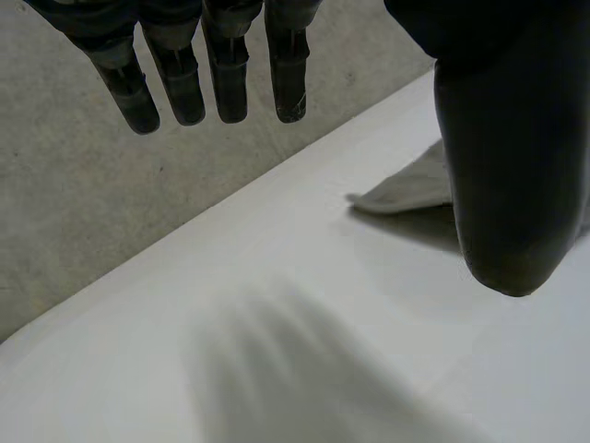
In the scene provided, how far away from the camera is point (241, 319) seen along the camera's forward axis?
346 mm

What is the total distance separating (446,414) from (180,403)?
0.659ft

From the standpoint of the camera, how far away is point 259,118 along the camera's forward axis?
26.30 inches

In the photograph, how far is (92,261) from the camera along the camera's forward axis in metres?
0.584

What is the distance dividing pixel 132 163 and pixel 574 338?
594 millimetres

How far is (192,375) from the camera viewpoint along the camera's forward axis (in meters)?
0.309

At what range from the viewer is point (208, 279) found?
1.404 feet

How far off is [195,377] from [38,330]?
340mm

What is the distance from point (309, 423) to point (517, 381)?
127 mm

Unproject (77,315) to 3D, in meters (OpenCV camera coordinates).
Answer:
(-0.298, 0.124, 0.491)

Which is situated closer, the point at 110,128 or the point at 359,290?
the point at 359,290

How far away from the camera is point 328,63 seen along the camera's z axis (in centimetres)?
71.0

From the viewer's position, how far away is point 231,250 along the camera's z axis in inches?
18.31

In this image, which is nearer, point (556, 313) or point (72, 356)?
point (556, 313)

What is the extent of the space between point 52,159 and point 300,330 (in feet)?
1.552

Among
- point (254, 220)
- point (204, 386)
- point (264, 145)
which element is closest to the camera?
point (204, 386)

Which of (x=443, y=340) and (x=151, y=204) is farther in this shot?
(x=151, y=204)

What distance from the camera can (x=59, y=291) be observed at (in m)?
0.570

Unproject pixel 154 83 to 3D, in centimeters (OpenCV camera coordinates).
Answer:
(-22.7, -22.7, 57.9)

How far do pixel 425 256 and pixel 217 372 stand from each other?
0.680 ft

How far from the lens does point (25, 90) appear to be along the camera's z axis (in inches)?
19.97

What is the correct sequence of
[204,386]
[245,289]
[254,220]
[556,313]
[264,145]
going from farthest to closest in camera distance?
[264,145] → [254,220] → [245,289] → [204,386] → [556,313]

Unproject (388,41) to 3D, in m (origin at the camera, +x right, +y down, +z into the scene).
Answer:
(0.197, -0.390, 0.763)
